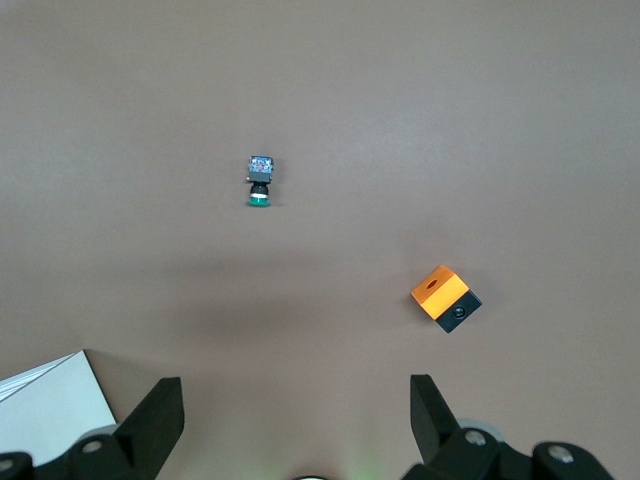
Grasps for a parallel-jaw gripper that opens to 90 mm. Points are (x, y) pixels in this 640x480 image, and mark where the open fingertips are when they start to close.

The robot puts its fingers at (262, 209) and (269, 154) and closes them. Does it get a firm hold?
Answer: Yes

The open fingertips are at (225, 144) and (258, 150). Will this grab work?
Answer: No

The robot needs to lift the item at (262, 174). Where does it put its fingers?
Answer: [[244, 178], [277, 183]]

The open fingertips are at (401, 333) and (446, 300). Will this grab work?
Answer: No

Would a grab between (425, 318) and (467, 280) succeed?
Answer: Yes

